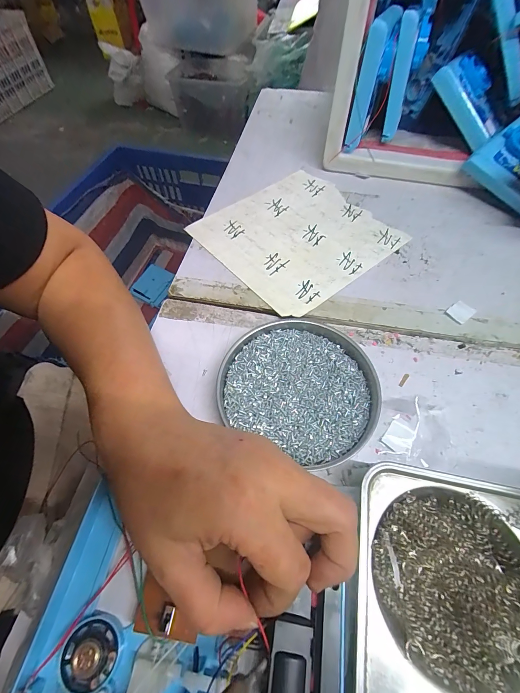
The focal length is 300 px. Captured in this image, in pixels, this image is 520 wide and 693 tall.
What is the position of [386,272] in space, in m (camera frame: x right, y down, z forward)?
(0.150, -0.087, 0.354)

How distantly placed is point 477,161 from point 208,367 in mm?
460

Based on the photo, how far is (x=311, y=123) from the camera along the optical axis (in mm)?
574

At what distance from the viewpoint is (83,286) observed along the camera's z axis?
0.822ft

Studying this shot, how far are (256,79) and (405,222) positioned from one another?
1.749 metres

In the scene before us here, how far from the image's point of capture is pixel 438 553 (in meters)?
0.185

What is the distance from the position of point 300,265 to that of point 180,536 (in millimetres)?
301

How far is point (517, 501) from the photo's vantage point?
7.75 inches

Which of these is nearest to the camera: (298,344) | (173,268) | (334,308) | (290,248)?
(298,344)

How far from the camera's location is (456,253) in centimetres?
36.9

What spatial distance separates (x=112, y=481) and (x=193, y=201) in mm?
1114

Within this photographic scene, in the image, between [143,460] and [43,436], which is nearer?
[143,460]

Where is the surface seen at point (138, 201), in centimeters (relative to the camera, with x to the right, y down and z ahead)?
(-45.8, -54.7, 113.7)

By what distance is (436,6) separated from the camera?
0.415 meters

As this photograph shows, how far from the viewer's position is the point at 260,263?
0.361 meters

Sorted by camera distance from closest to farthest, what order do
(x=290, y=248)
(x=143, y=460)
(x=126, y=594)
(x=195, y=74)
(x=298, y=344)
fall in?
(x=143, y=460) < (x=126, y=594) < (x=298, y=344) < (x=290, y=248) < (x=195, y=74)

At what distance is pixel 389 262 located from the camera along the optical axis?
0.363 metres

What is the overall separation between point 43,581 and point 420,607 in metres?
0.228

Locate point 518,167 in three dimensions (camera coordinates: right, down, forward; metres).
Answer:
(0.340, -0.236, 0.395)

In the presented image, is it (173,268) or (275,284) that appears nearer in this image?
(275,284)

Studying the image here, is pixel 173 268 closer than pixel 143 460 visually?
No

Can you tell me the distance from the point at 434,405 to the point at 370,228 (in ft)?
0.794

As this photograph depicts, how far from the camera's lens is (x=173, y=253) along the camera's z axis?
1335 mm
